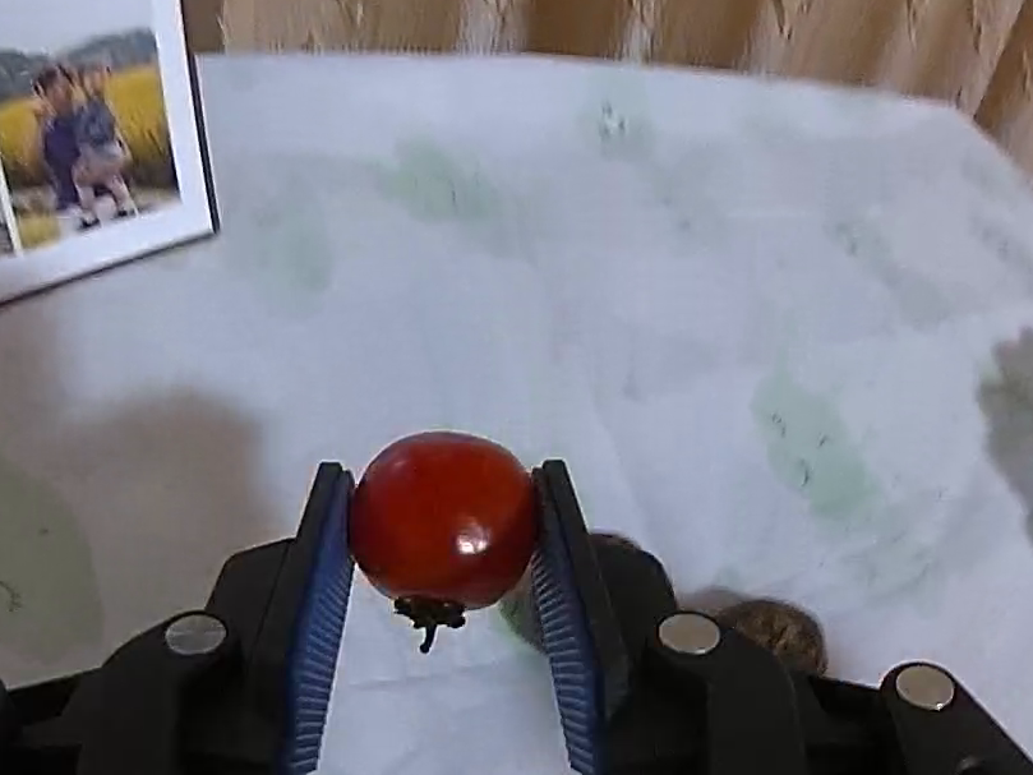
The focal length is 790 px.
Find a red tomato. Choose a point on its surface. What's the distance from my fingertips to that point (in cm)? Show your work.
Where the fingertips would meet: pixel (439, 488), depth ≈ 13.1 cm
Red tomato: pixel (446, 516), depth ≈ 10.8 cm
Ahead = object depth − fingertip depth = 10.8 − 13.1 = -2.3 cm
Right of the fingertips ≈ 0.1 cm
Down from the fingertips ≈ -0.2 cm
Distance = √(ahead² + right² + down²) = √((-2.3)² + 0.1² + (-0.2)²) = 2.3 cm
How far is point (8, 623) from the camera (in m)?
0.184
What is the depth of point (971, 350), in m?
0.332
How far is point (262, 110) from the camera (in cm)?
36.8
